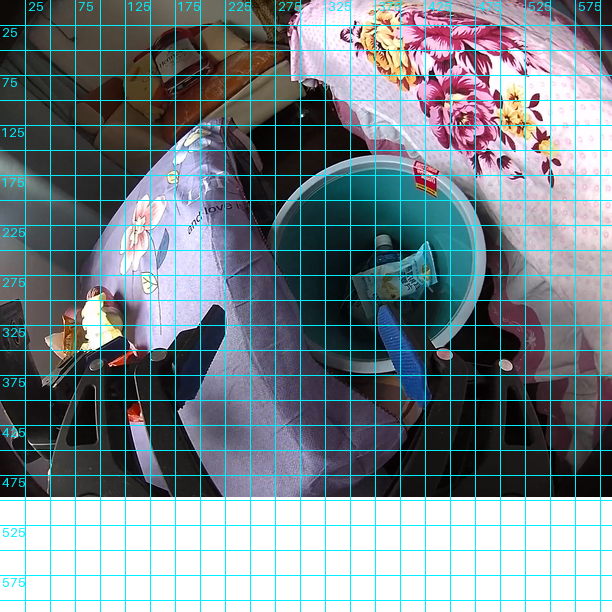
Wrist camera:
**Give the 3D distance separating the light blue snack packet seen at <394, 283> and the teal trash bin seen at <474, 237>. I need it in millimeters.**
Estimated: 154 millimetres.

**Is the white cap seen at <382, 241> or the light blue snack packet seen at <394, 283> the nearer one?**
The light blue snack packet.

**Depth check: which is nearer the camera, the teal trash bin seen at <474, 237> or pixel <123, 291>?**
The teal trash bin seen at <474, 237> is closest.

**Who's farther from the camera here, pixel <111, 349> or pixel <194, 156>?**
pixel <194, 156>

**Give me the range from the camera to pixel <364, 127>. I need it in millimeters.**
That's 449 millimetres.

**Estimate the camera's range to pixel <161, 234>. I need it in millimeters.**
301 millimetres or so.

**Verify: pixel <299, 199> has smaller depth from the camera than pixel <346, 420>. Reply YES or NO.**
NO.

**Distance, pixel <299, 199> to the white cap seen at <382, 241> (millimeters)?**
That's roughly 175 millimetres.

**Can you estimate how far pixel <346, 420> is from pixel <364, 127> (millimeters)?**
Somewhere around 505 millimetres.

